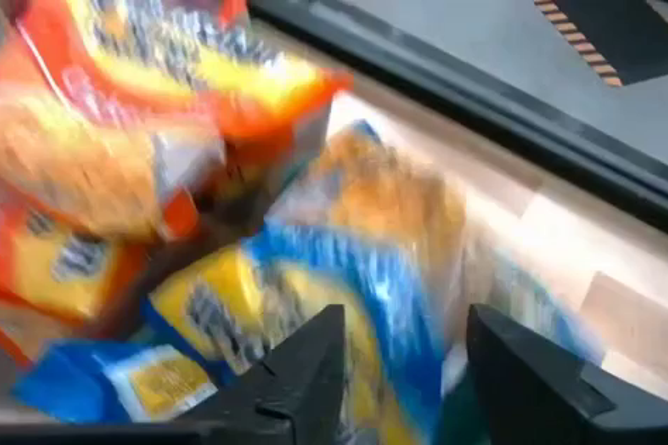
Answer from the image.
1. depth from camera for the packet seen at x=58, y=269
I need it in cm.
17.0 centimetres.
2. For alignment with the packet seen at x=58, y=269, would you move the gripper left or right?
My answer: left.
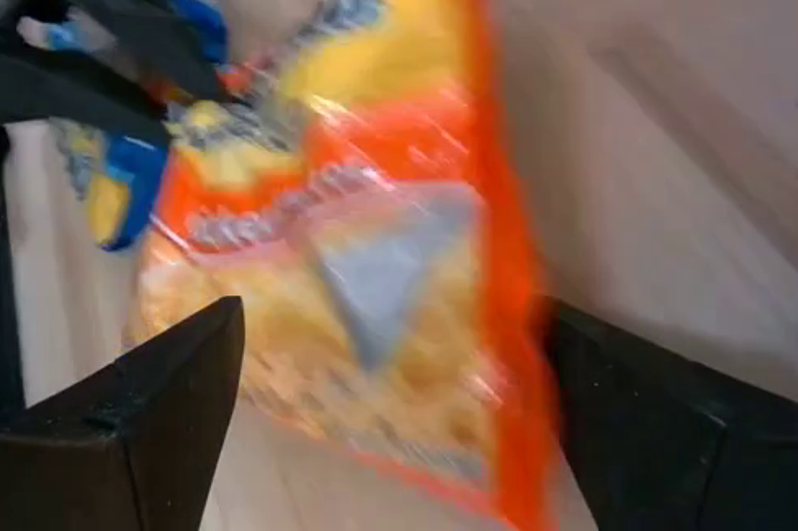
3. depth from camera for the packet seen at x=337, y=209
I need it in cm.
10.9 centimetres.
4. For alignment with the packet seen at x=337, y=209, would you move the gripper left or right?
My answer: left.
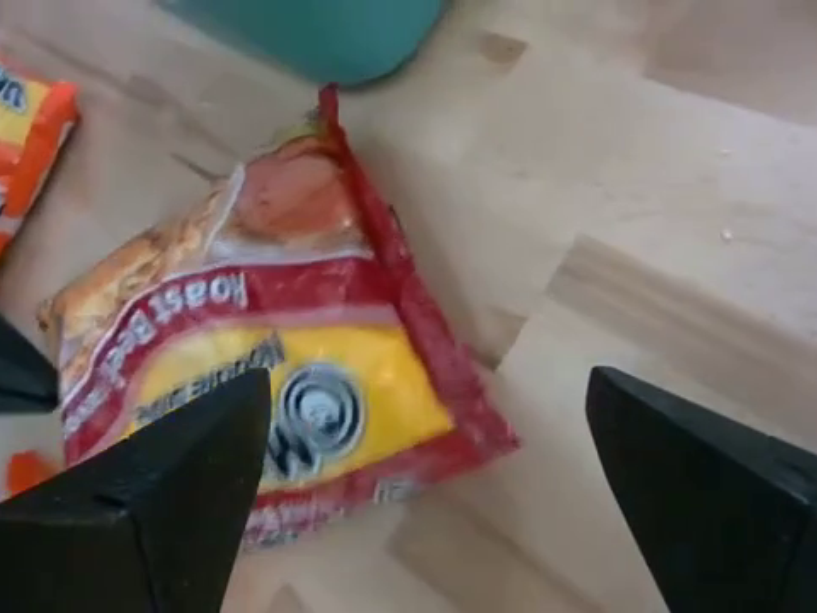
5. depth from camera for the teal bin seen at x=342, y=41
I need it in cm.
16.0 centimetres.
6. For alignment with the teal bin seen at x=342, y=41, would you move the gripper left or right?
My answer: left.
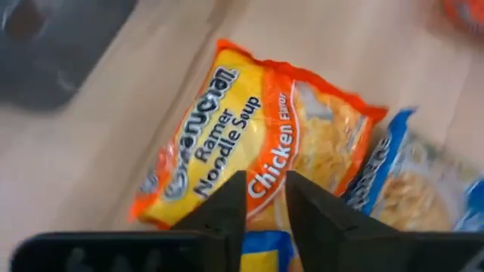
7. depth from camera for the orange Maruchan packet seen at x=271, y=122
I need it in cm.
13.3 centimetres.
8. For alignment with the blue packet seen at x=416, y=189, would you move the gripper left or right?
My answer: right.
